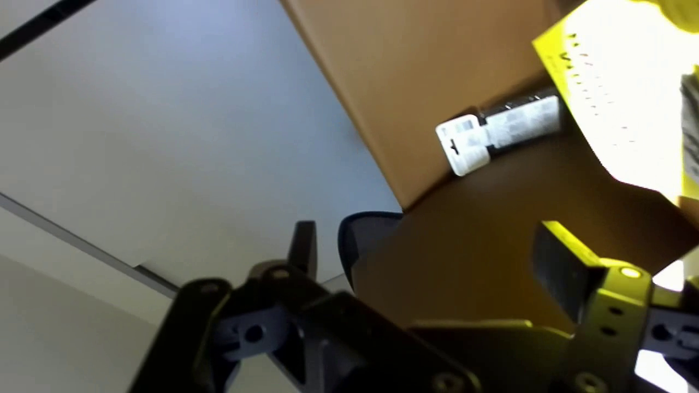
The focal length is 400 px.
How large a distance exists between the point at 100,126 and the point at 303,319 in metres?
2.076

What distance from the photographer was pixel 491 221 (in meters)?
0.552

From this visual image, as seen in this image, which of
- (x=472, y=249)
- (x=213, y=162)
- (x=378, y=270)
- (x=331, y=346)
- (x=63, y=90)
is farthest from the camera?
(x=213, y=162)

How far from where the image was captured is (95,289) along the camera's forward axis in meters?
2.519

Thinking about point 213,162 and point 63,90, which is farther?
point 213,162

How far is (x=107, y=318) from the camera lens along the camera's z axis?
8.555 feet

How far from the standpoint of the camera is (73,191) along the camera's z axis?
2.015 meters

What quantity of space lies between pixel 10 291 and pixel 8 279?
6.7 cm

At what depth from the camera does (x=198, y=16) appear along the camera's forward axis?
1563mm

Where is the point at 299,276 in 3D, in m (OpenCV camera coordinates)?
(-0.015, 0.023, 0.115)

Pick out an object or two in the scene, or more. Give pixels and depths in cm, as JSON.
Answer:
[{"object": "white label", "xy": [519, 123], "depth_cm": 57.2}, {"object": "yellow book", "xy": [611, 98], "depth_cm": 26.8}]

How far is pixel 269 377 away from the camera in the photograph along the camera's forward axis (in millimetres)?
2742

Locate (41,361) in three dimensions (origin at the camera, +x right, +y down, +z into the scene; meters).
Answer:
(-1.662, 0.877, 2.142)

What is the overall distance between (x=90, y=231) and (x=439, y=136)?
2.286 metres

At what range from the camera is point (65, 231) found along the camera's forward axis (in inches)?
85.93

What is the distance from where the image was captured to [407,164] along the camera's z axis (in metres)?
0.615

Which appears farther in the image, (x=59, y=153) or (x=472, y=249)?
(x=59, y=153)

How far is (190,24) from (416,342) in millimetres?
1780
